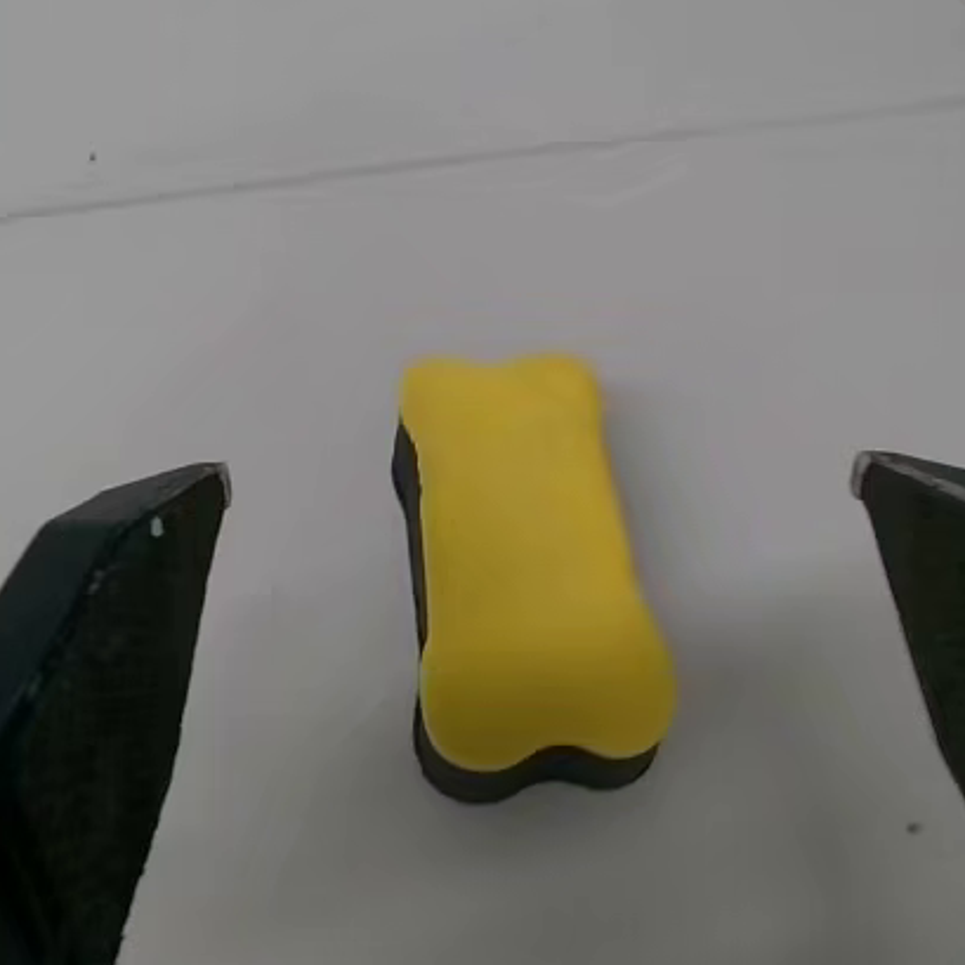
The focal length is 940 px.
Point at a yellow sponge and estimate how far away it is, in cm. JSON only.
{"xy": [524, 565], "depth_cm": 14.0}
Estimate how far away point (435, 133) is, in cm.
24.4
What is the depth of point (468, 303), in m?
0.204
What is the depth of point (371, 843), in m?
0.129
